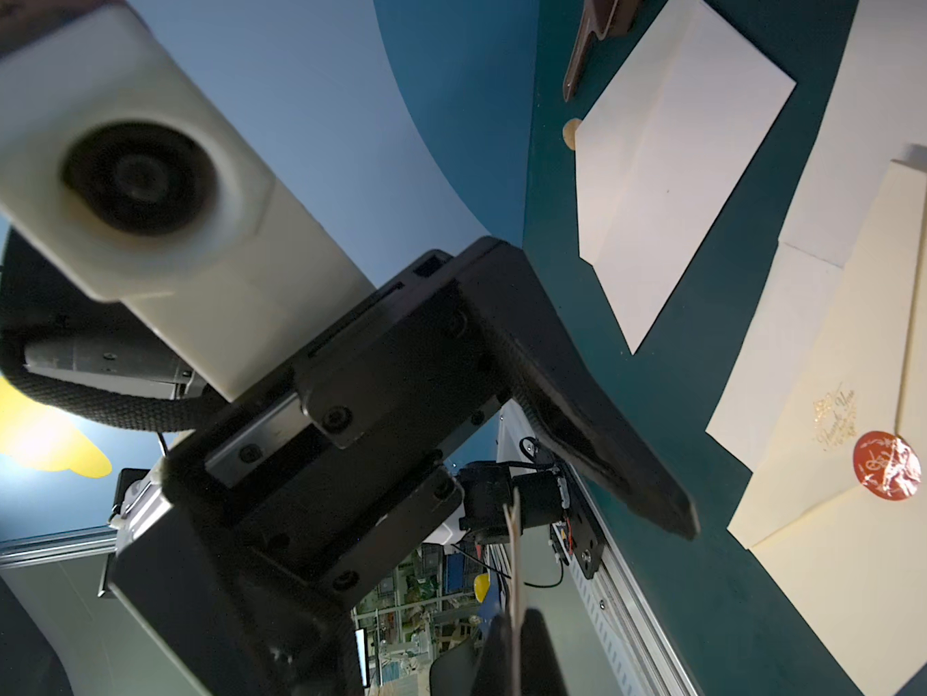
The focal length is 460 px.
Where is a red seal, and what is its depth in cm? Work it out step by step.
Pixel: (887, 468)
Opposite edges: (887, 433), (887, 499)
Size in the image = 499 − 433 = 66 px
True size ≈ 2.9 cm
Distance = focal length × true size ÷ size in the image = 460 × 2.9 ÷ 66 = 20.2 cm
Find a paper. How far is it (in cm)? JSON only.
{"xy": [673, 129], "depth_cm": 33.6}
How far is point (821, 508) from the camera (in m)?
0.248
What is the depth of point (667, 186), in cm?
34.9
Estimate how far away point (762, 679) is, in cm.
30.3
